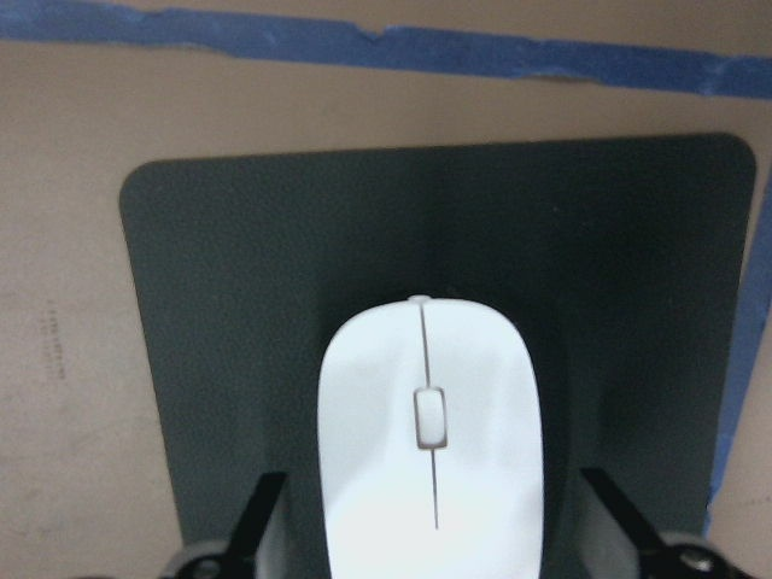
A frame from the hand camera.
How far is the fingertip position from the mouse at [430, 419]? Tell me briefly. The gap between the jaw tips and the mouse at [430, 419] is about 1.3 in.
